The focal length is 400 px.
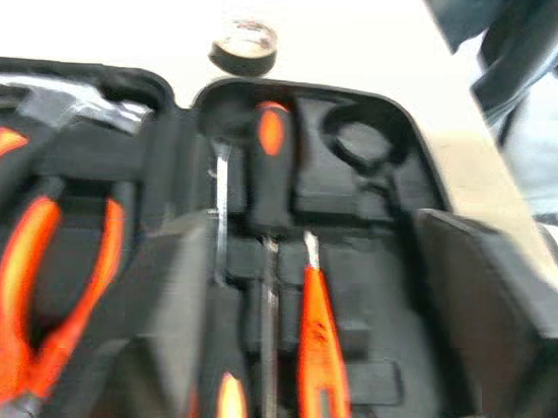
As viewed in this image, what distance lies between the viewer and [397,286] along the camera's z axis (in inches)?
7.56

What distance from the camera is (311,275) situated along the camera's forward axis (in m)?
0.176

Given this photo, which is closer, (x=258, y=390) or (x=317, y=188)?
(x=258, y=390)

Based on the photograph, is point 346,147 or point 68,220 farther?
point 346,147

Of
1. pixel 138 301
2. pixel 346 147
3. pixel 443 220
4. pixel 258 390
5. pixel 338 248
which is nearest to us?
pixel 138 301

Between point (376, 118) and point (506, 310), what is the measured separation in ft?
0.727

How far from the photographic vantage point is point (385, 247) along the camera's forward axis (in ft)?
0.676

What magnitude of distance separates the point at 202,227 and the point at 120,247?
92 millimetres

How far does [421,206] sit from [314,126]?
8.1cm

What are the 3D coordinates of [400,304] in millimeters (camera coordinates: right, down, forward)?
(56, 45, 187)

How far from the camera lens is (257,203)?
197mm

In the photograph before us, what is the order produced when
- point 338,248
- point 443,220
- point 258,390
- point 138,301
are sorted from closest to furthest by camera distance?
point 138,301
point 443,220
point 258,390
point 338,248

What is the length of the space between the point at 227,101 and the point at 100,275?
13.8cm

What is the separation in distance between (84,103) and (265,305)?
6.03 inches

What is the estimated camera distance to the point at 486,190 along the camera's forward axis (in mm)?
273

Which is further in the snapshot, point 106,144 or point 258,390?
point 106,144

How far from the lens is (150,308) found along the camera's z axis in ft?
0.207

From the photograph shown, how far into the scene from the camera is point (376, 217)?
21.7cm

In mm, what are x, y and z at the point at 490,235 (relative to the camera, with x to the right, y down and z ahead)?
(40, 5, 75)

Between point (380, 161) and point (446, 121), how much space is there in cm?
11.1

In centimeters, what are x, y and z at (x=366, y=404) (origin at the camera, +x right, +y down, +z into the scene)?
(3.4, 7.7, 15.7)

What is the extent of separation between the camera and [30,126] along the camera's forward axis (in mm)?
202

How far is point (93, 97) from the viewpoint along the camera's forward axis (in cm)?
23.0
